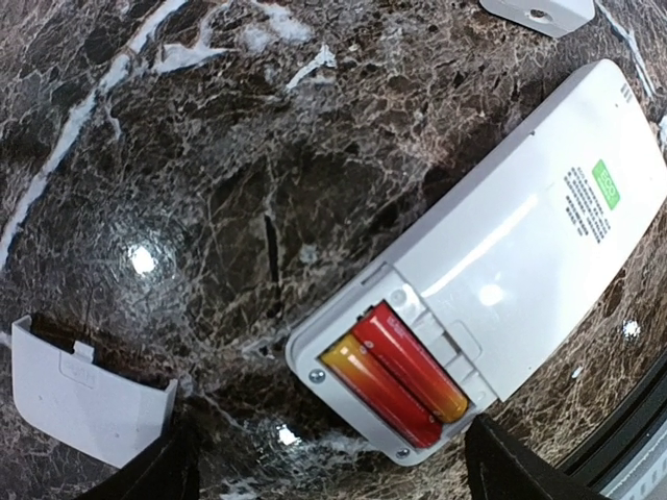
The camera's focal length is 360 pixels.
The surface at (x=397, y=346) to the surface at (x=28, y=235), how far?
0.111 m

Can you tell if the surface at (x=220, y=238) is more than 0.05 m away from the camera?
yes

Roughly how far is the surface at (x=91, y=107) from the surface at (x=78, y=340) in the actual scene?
0.068 m

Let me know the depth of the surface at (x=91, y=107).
0.081 m

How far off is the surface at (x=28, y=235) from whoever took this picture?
0.083 m

